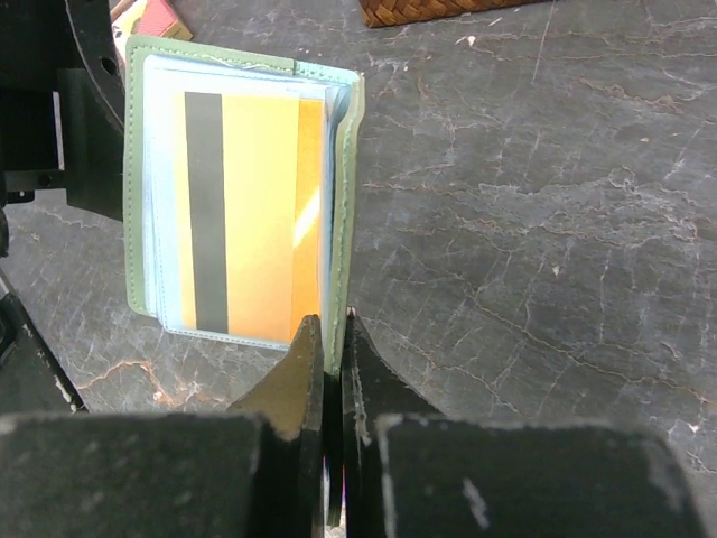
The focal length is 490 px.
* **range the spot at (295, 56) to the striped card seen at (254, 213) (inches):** 9.6
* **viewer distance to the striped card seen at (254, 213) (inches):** 6.4
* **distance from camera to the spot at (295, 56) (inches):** 14.2
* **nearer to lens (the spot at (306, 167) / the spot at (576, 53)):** spot at (306, 167)
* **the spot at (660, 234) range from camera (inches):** 8.3
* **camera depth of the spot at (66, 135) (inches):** 8.1
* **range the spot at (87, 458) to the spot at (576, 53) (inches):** 11.7
